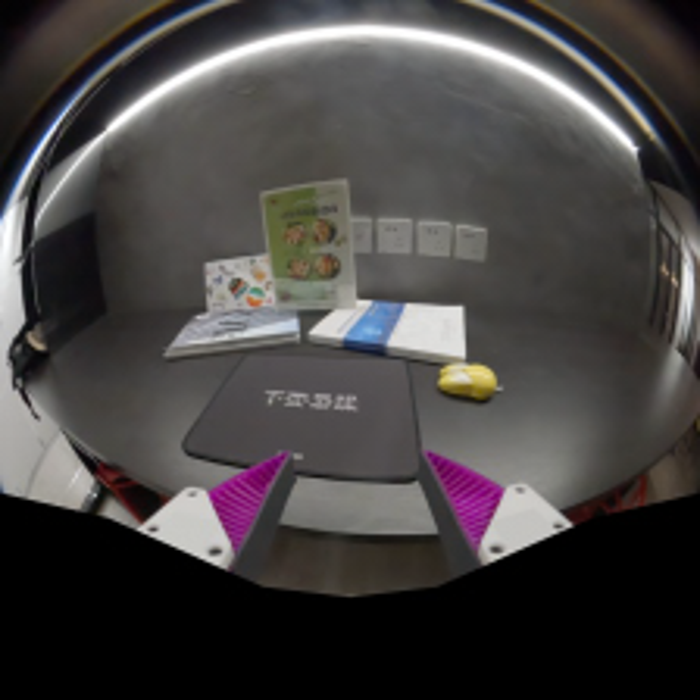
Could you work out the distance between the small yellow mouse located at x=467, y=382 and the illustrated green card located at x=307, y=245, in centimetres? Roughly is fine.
approx 46 centimetres
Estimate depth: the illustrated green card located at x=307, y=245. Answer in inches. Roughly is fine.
The depth is 24 inches.
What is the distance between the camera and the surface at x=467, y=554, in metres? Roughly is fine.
It's roughly 0.06 metres from the lens.
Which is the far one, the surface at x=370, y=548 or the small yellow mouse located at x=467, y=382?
That would be the surface at x=370, y=548.
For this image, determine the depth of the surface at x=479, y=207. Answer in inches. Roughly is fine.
The depth is 23 inches.
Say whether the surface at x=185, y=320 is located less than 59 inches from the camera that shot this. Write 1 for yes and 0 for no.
1
